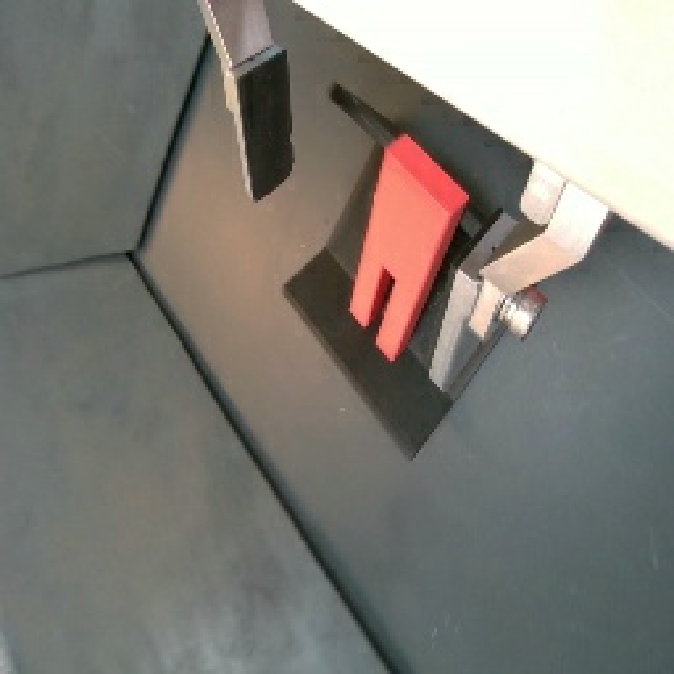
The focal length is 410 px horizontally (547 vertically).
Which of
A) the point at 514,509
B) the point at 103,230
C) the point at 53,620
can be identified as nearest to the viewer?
the point at 514,509

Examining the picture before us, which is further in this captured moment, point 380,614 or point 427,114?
point 380,614

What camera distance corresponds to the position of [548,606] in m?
0.246

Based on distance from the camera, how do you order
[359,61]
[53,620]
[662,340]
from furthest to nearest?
[53,620] → [359,61] → [662,340]

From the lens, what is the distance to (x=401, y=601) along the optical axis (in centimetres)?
29.8

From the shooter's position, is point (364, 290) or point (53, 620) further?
point (53, 620)

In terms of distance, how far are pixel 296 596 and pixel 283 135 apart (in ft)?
0.859

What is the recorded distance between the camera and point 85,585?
0.313 metres

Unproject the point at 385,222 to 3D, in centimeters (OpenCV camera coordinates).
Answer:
(2.9, -4.4, 21.2)

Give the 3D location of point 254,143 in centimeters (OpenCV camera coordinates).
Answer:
(-2.6, -5.0, 14.2)

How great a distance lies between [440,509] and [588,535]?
0.085 metres

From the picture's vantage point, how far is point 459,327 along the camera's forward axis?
11.5 centimetres

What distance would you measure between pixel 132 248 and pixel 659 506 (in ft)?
1.431

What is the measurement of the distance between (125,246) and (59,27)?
0.142 metres

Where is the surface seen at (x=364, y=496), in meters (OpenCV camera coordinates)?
(0.026, 0.089, 0.305)

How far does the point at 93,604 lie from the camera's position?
30.9 centimetres

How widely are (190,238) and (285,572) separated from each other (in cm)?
23.1

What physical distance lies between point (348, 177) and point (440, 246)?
0.113 metres

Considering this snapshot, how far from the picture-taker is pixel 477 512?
0.263m

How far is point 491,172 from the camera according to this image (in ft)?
0.787

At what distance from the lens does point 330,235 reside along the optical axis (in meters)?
0.299

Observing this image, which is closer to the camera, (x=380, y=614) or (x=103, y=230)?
(x=380, y=614)

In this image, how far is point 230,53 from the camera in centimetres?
12.7
